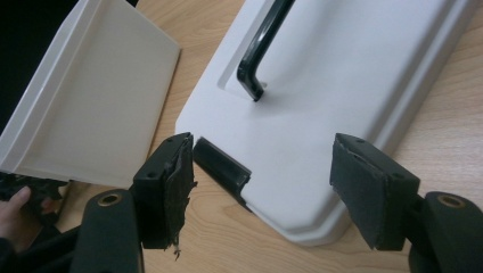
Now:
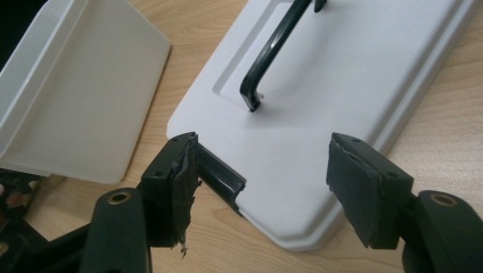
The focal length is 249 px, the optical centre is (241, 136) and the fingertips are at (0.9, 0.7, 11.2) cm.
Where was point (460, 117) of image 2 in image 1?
out of view
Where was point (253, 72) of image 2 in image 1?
[248, 56]
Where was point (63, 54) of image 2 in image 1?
[74, 62]
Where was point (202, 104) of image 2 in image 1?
[208, 99]
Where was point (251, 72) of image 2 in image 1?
[246, 56]
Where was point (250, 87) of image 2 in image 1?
[246, 72]
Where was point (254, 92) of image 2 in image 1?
[254, 79]
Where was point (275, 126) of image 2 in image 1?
[278, 114]
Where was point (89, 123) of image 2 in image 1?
[102, 128]
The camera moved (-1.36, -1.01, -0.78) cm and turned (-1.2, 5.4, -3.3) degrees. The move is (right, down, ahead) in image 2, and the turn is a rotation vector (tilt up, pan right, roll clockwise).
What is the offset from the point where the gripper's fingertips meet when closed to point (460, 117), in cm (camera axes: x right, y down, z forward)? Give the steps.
Same point in image 1: out of view, so can't triangulate
Depth by eye ≈ 14.0 cm
Right of the camera ≈ 12.5 cm
Down from the camera ≈ -1.1 cm
Offset = (right, down, depth) - fingertips = (12.5, -1.1, 14.0) - (0.9, 0.7, 11.2) = (11.6, -1.8, 2.8) cm
Between the fingers? no
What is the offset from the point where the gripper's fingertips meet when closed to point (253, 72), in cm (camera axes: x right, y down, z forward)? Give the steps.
Same point in image 1: (248, 56)
Lens distortion: small
Without the rotation = (248, 56) rotated by (1.2, -5.4, 3.3) degrees = (229, 50)
Shift in x = 229 - 253 = -24 px
Pixels from centre = 229 - 241 = -12 px
Depth = (focal length · move right - pixels from centre · move ahead) / shift = (249 · (-1.36) - (-12) · (-0.78)) / (-24) = (-338.64 - 9.36) / (-24) = -348 / (-24) = 14.5 cm
Right of the camera = (x - centre x) · depth / focal length = (253 - 241) · 14.5 / 249 = 0.7 cm
Down from the camera = (y - centre y) · depth / focal length = (72 - 136) · 14.5 / 249 = -3.7 cm
Offset = (right, down, depth) - fingertips = (0.7, -3.7, 14.5) - (0.9, 0.7, 11.2) = (-0.2, -4.4, 3.3) cm
Between the fingers? no
